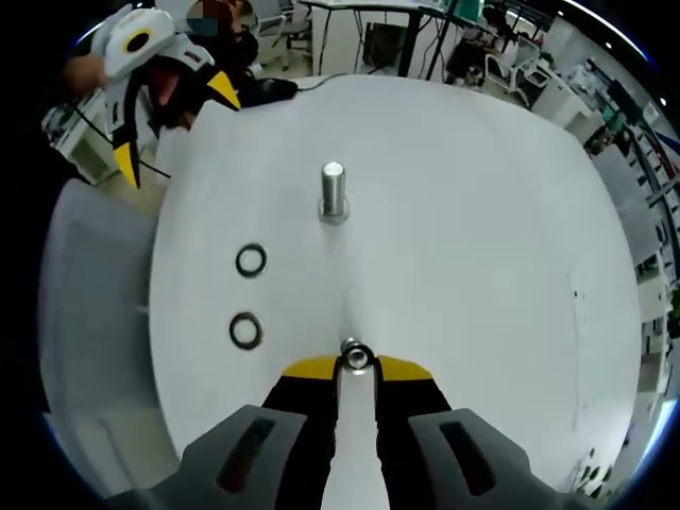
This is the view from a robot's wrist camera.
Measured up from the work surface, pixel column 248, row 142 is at 0 mm.
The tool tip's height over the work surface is 63 mm.
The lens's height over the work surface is 201 mm.
